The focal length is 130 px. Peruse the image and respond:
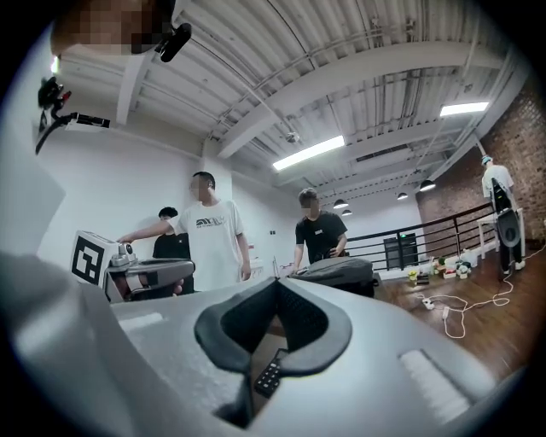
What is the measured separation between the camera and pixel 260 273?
2.022 meters

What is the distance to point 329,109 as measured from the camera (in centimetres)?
151.1

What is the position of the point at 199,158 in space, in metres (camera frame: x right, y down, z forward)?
(-1.196, -0.913, 1.781)

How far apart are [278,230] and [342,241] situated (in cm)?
214.5

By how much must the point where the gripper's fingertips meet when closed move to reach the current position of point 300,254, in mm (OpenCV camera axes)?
(258, 321, 1089)

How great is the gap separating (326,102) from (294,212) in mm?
2886

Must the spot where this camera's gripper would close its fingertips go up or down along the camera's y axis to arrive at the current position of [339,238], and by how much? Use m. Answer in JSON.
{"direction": "down", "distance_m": 0.154}

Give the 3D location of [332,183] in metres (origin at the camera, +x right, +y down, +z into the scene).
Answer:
(1.921, -1.090, 4.019)

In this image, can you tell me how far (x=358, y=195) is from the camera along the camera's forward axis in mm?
4470

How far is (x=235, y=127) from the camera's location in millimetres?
1653

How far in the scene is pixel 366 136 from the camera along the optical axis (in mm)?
2039

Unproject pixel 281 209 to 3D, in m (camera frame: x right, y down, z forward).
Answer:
(0.195, -0.165, 3.383)

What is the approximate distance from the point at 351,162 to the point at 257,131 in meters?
2.661

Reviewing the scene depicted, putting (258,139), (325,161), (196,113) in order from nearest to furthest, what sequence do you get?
(196,113)
(258,139)
(325,161)

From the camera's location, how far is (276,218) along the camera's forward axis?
3.168 metres

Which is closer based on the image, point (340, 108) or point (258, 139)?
point (340, 108)

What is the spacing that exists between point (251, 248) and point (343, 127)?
266.0cm

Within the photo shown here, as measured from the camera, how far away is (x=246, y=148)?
7.379 feet

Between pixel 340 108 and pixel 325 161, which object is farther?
pixel 325 161

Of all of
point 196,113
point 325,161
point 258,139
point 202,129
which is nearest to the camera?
point 196,113

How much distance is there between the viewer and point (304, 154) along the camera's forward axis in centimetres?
174.9

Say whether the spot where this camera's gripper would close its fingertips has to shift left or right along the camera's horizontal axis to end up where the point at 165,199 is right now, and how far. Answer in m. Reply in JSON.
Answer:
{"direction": "left", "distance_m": 1.435}

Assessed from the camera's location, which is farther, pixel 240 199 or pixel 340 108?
pixel 240 199

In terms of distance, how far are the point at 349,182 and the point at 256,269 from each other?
3.722m

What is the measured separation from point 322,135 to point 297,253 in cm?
211.8

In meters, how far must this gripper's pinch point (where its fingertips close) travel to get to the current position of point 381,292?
0.728

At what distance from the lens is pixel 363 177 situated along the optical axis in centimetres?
341.8
